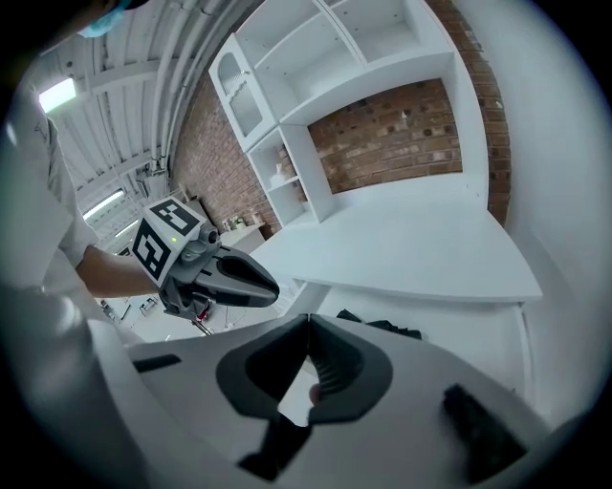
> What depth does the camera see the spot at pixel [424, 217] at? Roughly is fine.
Approximately 42 cm.
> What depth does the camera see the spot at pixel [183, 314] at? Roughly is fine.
Approximately 16 cm.
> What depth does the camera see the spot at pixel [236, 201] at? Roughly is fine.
Approximately 163 cm.
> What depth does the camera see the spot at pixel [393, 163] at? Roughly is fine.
Approximately 65 cm.
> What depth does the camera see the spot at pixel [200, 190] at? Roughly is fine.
Approximately 204 cm.
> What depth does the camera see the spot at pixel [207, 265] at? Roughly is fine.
Approximately 16 cm.
